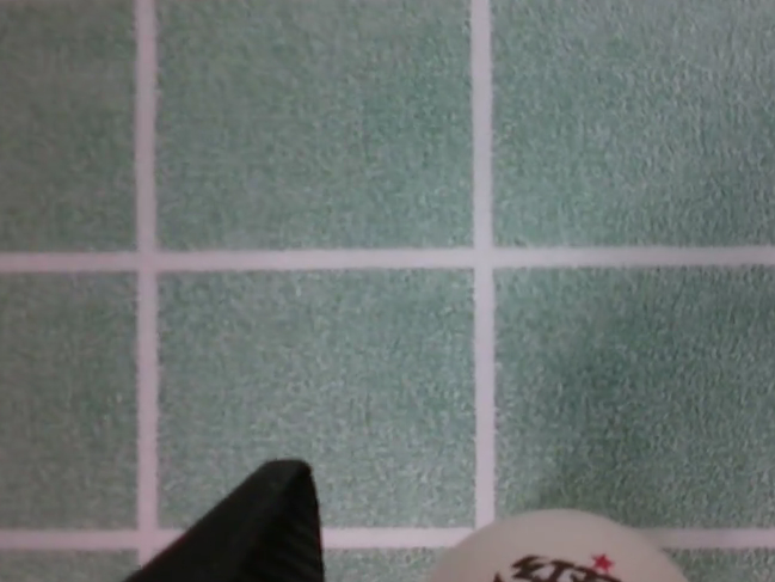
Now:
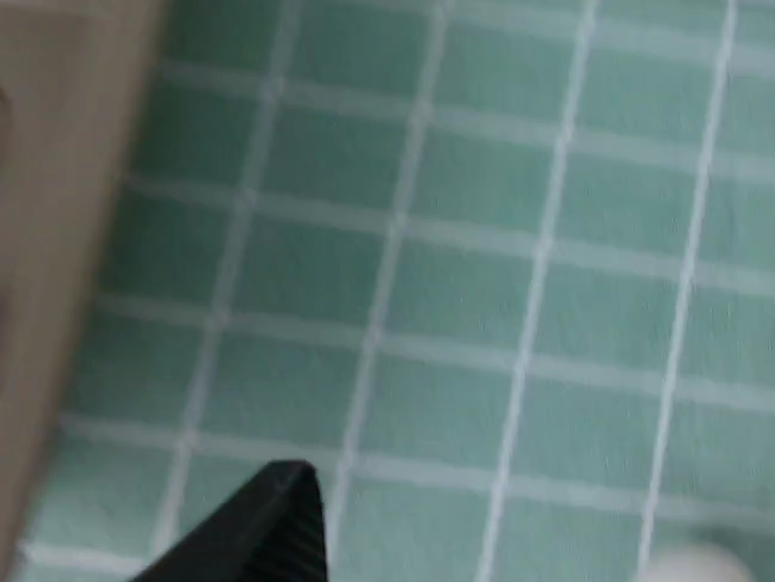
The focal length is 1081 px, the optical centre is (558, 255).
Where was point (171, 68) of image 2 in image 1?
out of view
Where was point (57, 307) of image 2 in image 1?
out of view
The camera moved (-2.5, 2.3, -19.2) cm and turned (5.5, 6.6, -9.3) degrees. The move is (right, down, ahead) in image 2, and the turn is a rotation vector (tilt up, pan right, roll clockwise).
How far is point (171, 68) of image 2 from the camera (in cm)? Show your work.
Match in image 1: out of view, so can't triangulate
Estimated depth ≈ 34.0 cm
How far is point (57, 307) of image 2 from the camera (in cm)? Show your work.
Match in image 1: out of view, so can't triangulate
Estimated depth ≈ 24.1 cm
